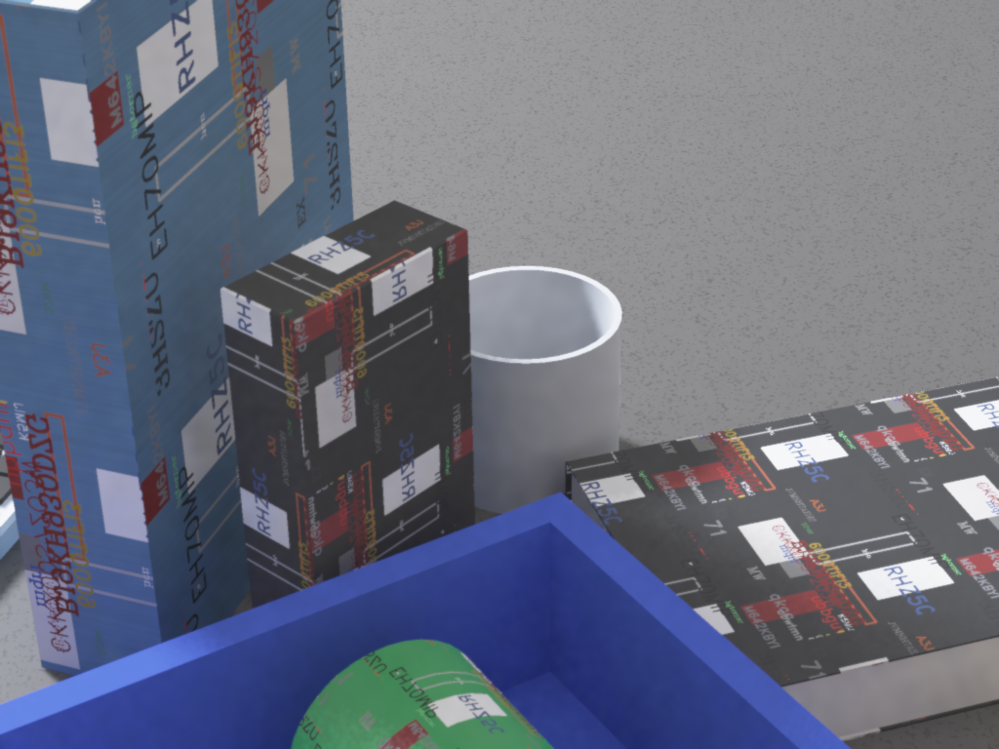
<question>What's the range from the camera to pixel (621, 579)? Answer in mm.</question>
<answer>Its depth is about 722 mm.</answer>
<question>What's the 3D distance the mug @ (539, 394) to pixel (987, 63)? Answer in mm.</question>
<answer>Roughly 564 mm.</answer>
<question>What distance separates the box @ (352, 398) from the camera? Answer in mm.</question>
<answer>717 mm or so.</answer>
<question>From the camera, how far is the mug @ (539, 394)? Answer in mm.</question>
<answer>850 mm from the camera.</answer>
<question>Which of pixel (378, 187) and pixel (830, 14) is at the front, depth-wise?</question>
<answer>Pixel (378, 187), it seems.</answer>
